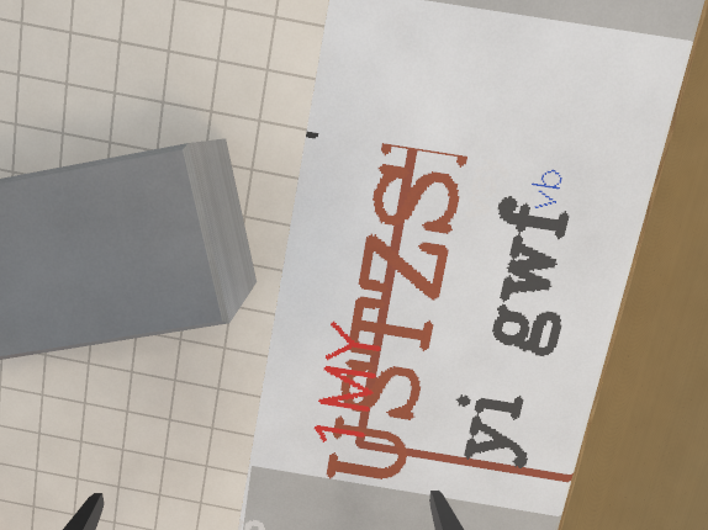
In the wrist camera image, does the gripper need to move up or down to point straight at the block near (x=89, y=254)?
up
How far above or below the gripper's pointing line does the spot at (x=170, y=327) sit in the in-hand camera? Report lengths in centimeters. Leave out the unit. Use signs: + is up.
2.6
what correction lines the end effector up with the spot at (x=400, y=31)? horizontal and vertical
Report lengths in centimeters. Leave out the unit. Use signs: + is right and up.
(4.1, 10.3)
